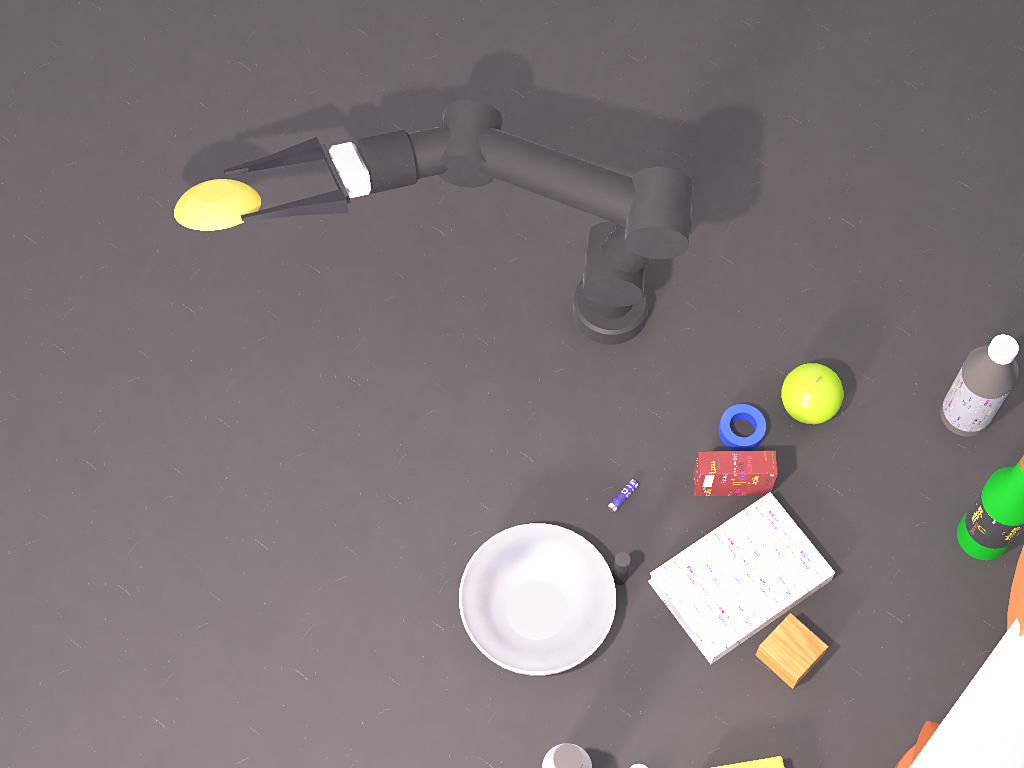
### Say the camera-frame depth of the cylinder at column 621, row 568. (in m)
1.84 m.

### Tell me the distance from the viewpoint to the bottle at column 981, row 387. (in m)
1.86 m.

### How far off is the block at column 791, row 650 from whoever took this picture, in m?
1.82 m.

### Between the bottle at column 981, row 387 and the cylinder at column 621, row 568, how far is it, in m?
0.45 m.

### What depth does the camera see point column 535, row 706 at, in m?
1.84 m.

